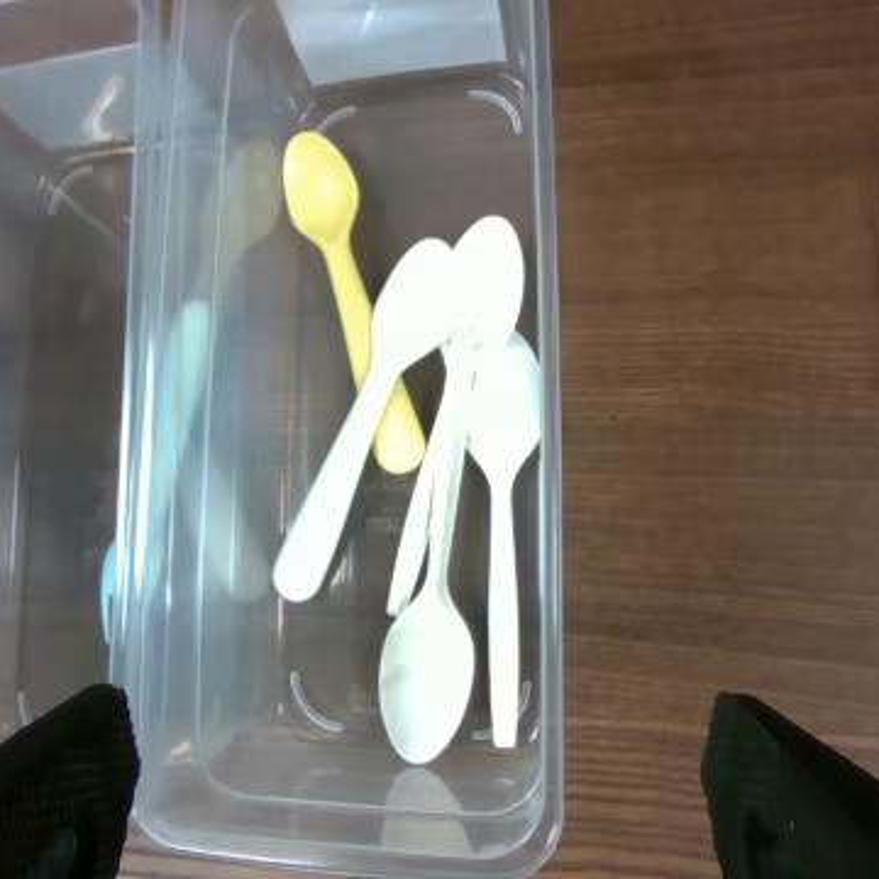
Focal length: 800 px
[request] I need the approach-axis distance from the fingertips to the white spoon at (x=411, y=321). Answer in meters. No need to be exact.
[reply] roughly 0.24 m
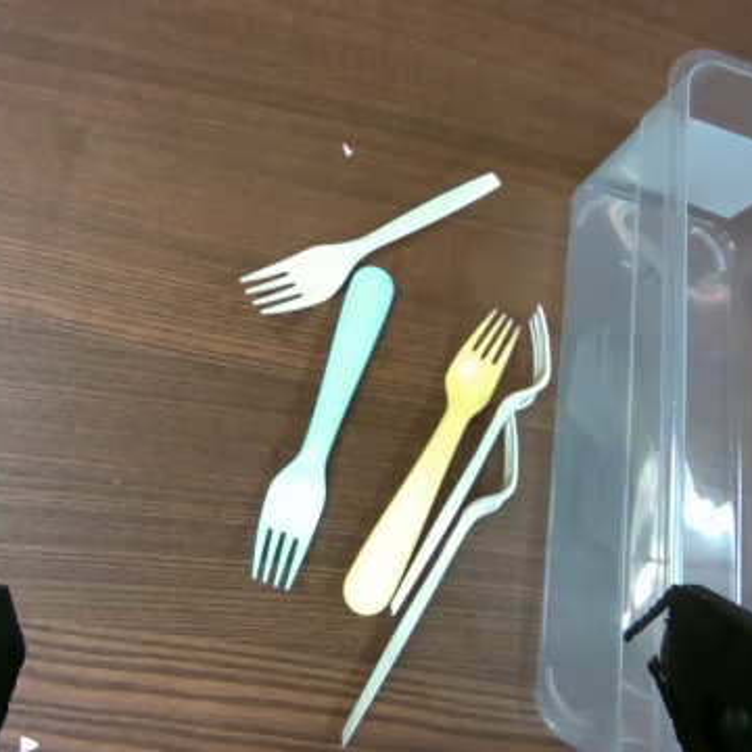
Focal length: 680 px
[request] I need the approach-axis distance from the fingertips to the white fork at (x=297, y=280). Answer in meters. No need to be exact.
[reply] roughly 0.24 m
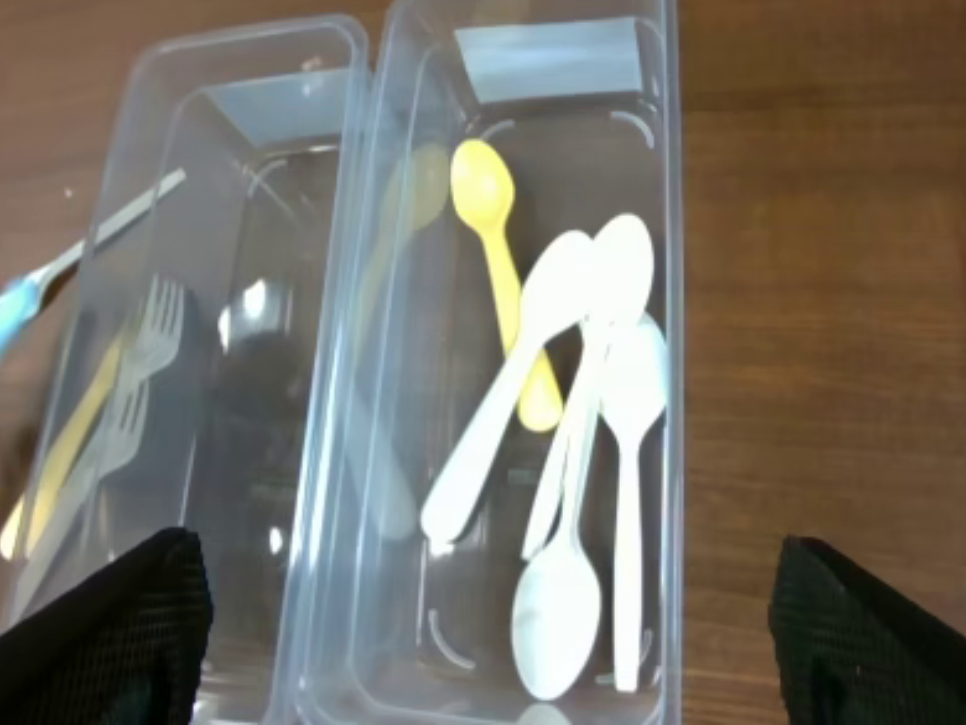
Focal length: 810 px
[request] I need the approach-axis distance from the fingertips to the white spoon at (x=558, y=290). Answer in meters. No need to be exact.
[reply] roughly 0.27 m
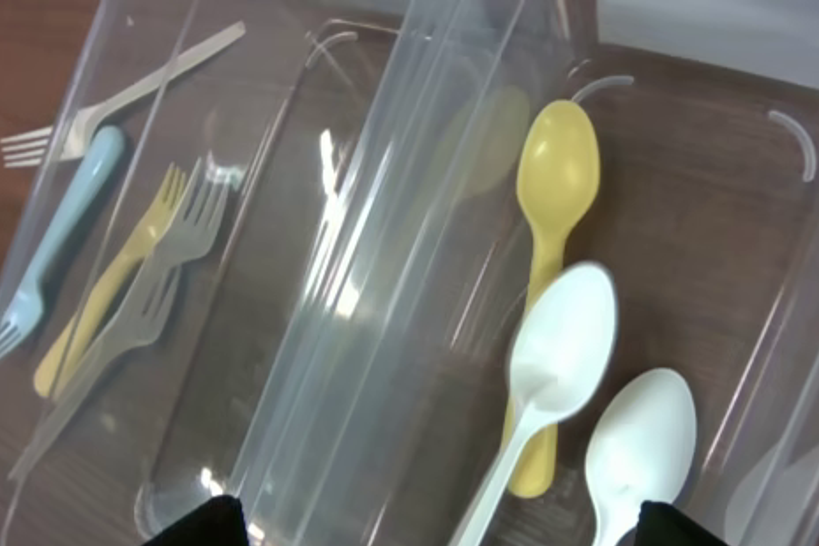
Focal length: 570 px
[request] I need the approach-axis distance from the fingertips to the white fork at (x=23, y=147). Answer in meters. No need to be exact.
[reply] roughly 0.30 m
